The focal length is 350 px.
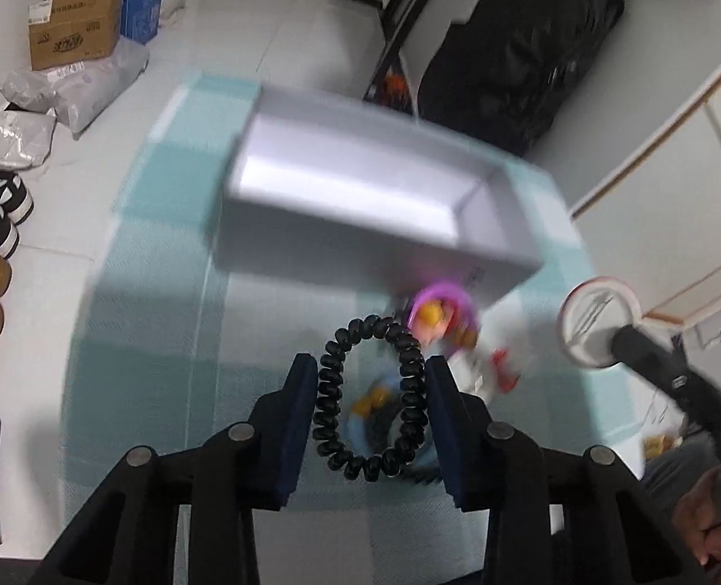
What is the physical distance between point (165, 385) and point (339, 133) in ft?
0.59

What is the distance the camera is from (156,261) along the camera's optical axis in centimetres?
16.5

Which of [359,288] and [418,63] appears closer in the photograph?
[359,288]

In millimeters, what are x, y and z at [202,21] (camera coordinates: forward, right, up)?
(1024, -678, 1132)

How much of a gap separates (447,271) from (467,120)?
42.6 cm

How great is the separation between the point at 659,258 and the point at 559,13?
23.29 inches

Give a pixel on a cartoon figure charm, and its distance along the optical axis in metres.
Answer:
[440,315], 0.196 metres

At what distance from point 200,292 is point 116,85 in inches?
37.32

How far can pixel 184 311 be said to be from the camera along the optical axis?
0.16 m

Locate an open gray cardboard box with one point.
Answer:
[370, 190]

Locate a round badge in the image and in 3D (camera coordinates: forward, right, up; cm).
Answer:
(599, 322), at (13.0, 10.7, -1.4)

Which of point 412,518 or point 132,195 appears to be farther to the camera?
point 132,195

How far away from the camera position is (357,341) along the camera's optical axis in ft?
0.43

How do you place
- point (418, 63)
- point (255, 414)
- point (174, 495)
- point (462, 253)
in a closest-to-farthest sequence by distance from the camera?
point (174, 495) < point (255, 414) < point (462, 253) < point (418, 63)

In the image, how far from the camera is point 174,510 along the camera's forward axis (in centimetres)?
6.3

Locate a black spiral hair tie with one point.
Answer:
[370,400]

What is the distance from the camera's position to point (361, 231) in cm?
15.4

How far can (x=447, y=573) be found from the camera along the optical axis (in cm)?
14.0

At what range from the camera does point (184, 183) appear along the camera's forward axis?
194 mm

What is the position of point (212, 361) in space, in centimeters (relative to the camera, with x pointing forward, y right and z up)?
(15.6, -7.2, -3.4)

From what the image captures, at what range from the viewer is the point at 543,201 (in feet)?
1.17
